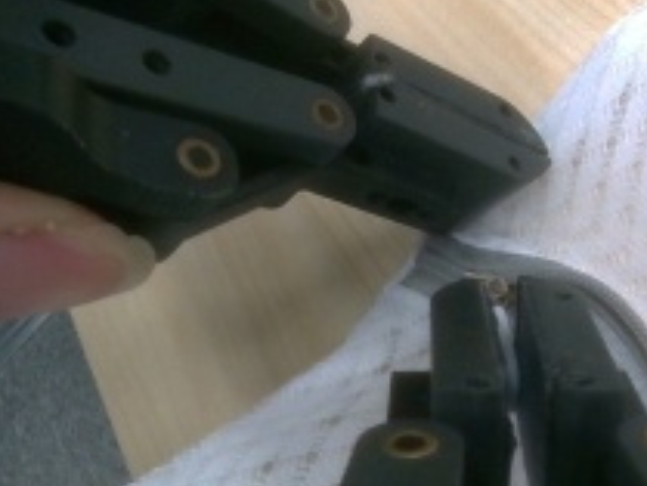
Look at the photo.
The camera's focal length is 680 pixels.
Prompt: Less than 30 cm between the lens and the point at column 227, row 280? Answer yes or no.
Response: Yes

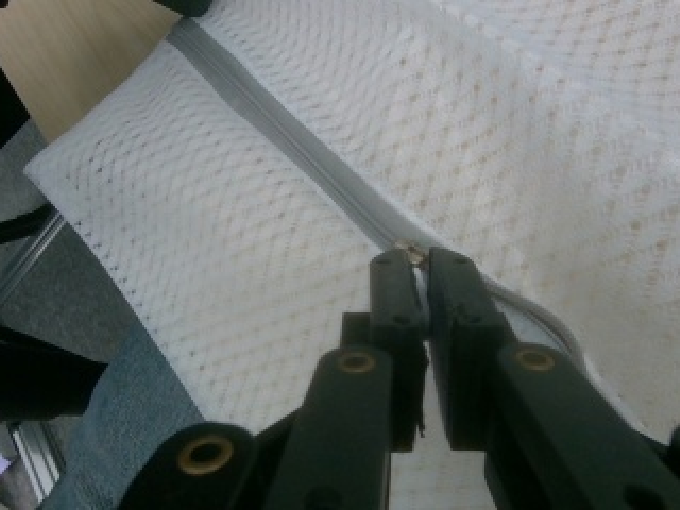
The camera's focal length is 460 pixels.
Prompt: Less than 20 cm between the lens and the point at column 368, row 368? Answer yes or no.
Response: Yes

